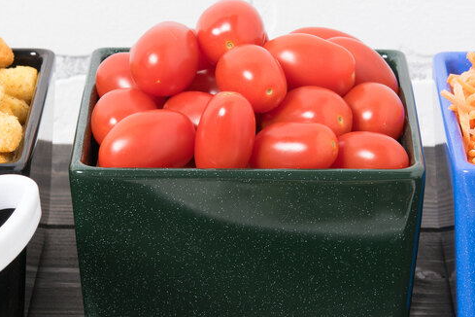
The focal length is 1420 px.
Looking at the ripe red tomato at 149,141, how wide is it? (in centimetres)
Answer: approximately 2.4 cm
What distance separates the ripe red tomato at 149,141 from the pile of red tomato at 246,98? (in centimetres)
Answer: approximately 4.8 cm
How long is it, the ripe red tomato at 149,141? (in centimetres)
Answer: approximately 4.2 cm
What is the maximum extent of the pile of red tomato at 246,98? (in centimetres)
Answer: approximately 13.9 cm
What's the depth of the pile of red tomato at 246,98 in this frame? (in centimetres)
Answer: approximately 62.7 cm
